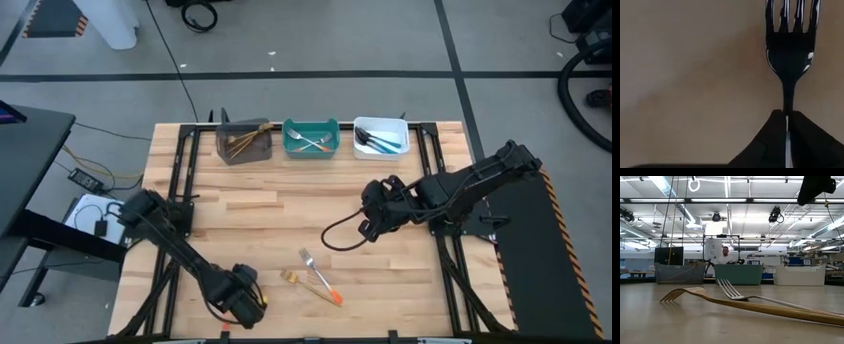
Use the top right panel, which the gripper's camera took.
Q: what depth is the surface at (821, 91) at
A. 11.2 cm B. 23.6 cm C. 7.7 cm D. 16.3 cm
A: A
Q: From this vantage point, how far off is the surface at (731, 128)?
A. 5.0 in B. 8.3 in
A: A
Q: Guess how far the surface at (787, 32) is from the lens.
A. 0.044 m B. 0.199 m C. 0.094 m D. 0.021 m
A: C
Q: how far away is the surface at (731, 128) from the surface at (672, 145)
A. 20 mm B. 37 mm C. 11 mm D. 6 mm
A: B
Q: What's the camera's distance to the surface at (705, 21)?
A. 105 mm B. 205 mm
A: A
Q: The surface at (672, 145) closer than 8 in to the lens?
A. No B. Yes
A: B
